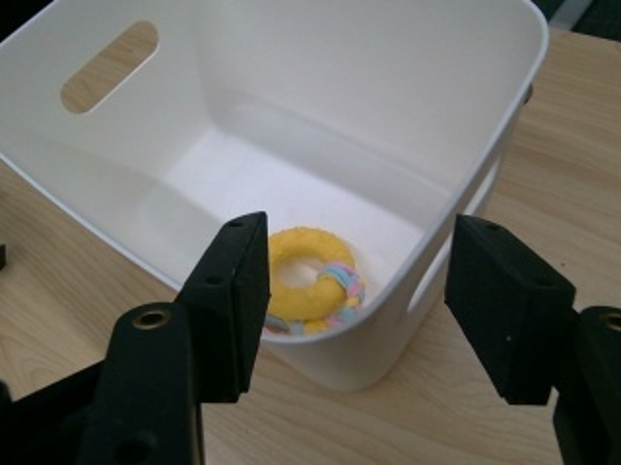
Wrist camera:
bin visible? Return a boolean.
True
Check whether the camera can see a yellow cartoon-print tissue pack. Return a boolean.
False
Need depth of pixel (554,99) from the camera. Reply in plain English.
Looks like 12.6 inches.
